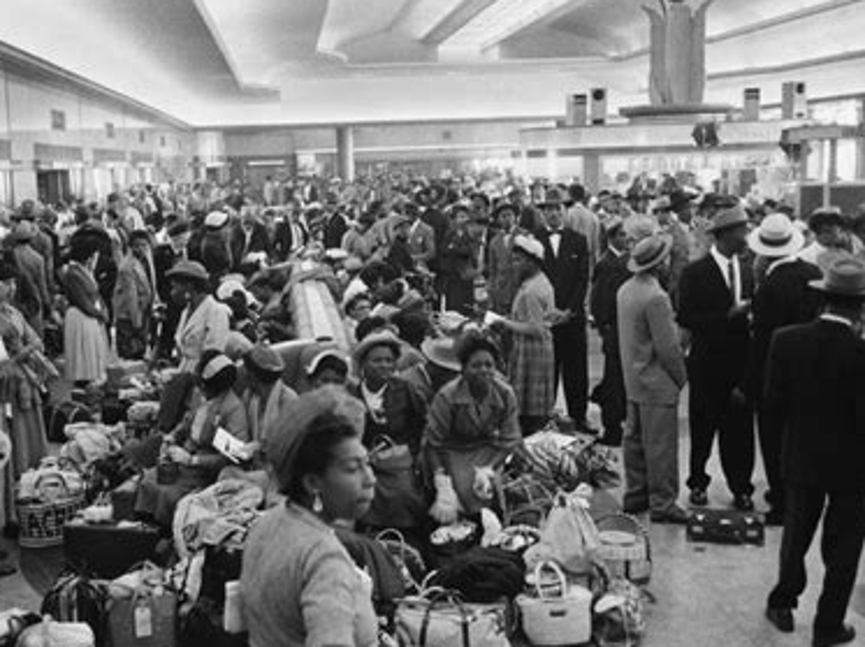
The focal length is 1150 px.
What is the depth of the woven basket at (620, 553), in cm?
613.7
